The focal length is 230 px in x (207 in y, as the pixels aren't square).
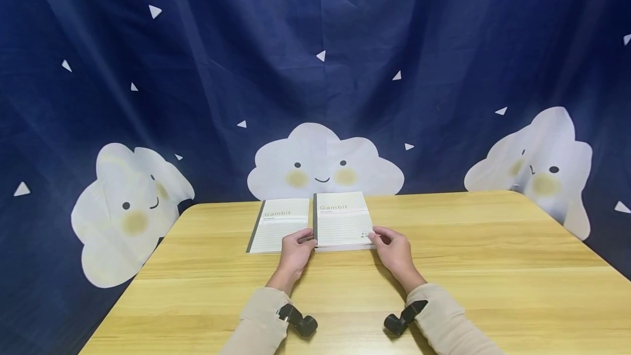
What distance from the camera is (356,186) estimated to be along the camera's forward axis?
0.69 meters

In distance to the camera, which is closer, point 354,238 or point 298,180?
point 354,238

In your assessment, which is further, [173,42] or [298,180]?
[298,180]

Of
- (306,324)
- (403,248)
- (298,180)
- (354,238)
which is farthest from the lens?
(298,180)

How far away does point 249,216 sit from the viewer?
25.95 inches

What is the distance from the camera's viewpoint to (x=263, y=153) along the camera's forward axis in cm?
64.4

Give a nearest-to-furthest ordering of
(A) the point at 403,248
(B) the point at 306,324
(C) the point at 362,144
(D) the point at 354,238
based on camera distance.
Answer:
(B) the point at 306,324 < (A) the point at 403,248 < (D) the point at 354,238 < (C) the point at 362,144

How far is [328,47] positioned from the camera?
483 mm

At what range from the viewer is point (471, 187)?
677 millimetres

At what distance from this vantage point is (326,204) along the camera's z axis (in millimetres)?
649

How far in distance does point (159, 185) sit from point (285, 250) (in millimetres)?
444

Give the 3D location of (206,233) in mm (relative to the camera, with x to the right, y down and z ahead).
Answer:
(-287, 165, 620)

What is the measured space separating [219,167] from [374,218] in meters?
0.46

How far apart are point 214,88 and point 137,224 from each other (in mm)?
394

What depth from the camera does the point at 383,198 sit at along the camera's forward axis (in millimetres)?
670

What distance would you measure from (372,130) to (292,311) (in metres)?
0.47

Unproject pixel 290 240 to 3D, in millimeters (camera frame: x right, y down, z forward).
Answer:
(-53, 147, 492)

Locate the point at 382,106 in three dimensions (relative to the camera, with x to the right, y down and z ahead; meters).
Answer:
(0.161, -0.189, 0.558)

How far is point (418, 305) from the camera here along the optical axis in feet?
1.23

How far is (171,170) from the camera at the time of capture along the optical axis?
2.322 feet

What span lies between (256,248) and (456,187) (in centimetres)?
58.9

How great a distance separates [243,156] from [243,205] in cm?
17.3
